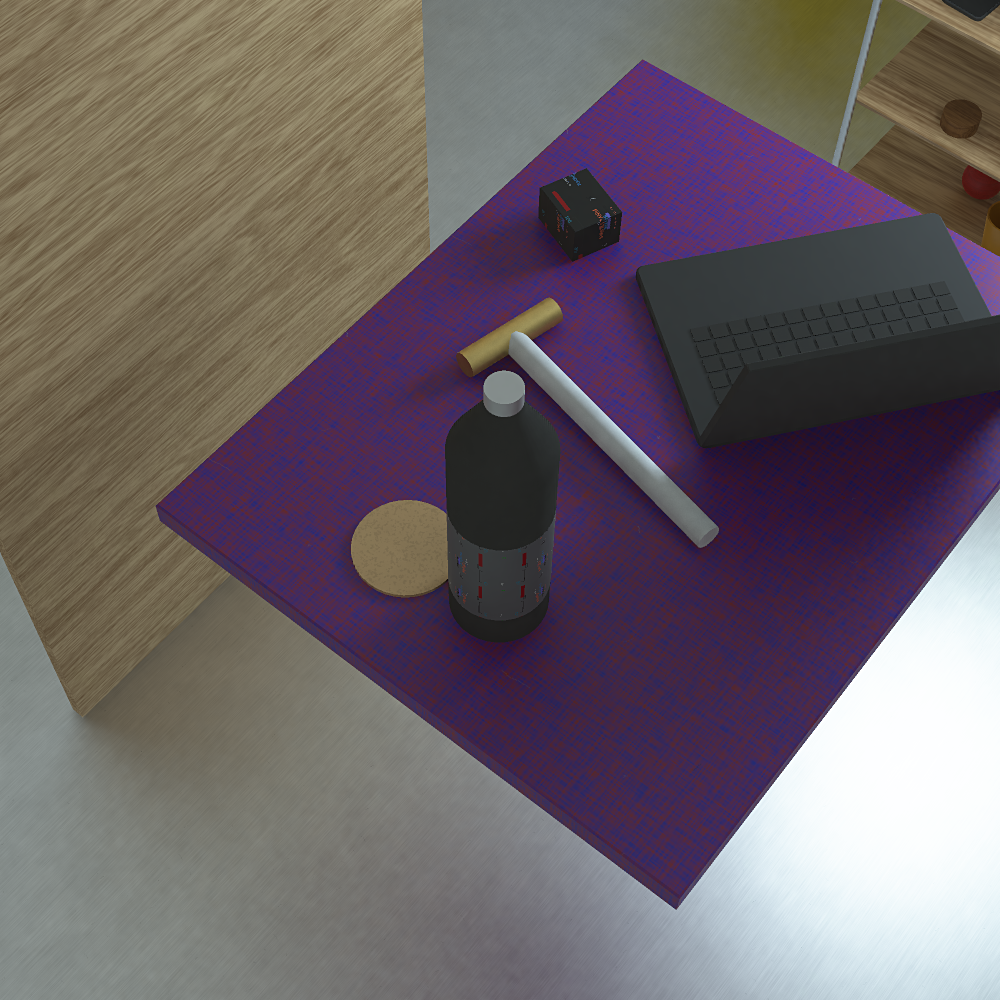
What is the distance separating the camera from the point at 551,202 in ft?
5.462

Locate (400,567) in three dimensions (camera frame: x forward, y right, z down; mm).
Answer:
(1485, -88, 60)

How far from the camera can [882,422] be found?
1.581m

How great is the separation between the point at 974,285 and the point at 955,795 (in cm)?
91.9

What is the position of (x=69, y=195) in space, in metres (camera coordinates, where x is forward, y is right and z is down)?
(1.712, -0.439, -0.310)

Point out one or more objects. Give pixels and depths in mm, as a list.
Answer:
- bottle [501,512]: 1273 mm
- hammer [584,412]: 1553 mm

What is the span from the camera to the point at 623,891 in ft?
7.338

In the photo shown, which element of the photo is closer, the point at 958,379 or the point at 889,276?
the point at 958,379

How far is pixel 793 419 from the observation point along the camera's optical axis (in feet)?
5.036

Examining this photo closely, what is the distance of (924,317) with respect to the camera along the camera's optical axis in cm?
163.5

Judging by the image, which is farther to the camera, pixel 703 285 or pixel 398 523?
pixel 703 285

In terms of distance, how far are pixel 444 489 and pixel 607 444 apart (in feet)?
0.508

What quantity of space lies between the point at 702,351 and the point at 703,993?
960 mm

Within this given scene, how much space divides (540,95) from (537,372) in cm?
157.7

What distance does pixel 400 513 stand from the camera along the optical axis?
151.5cm

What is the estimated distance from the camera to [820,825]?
229.0 centimetres

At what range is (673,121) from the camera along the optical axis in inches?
70.45

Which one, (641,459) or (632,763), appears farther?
(641,459)
